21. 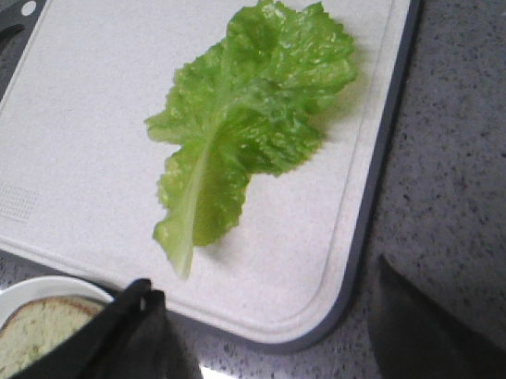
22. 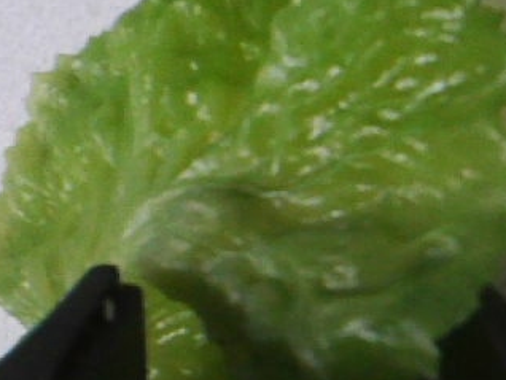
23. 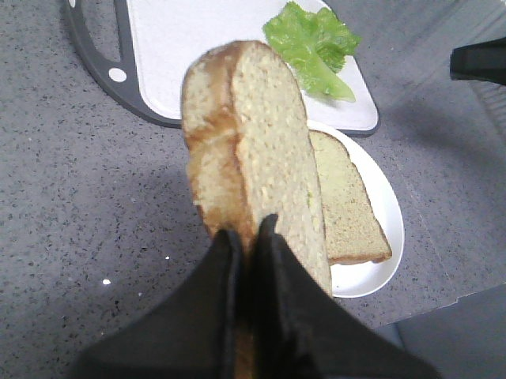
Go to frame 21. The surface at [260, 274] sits 9.5 inches from the camera.
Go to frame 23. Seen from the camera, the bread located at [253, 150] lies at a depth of 4.8 inches.
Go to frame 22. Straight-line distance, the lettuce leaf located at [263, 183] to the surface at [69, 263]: 1.8 inches.
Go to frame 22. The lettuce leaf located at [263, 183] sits 4.8 inches from the camera.
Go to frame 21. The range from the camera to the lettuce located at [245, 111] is 10.0 inches.
